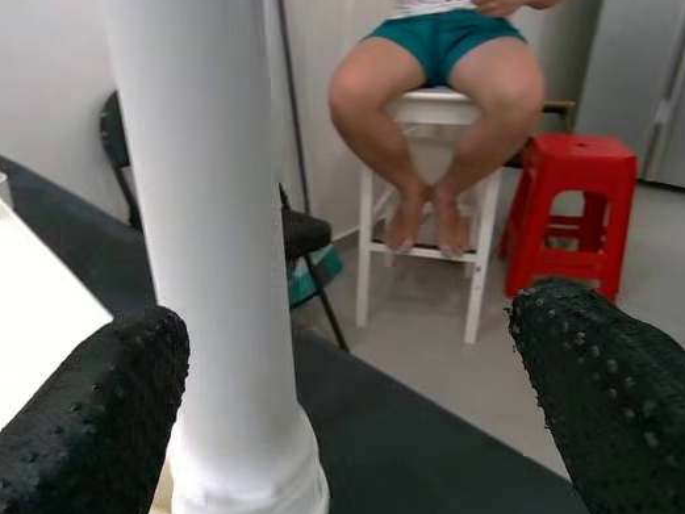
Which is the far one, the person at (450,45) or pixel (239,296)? the person at (450,45)
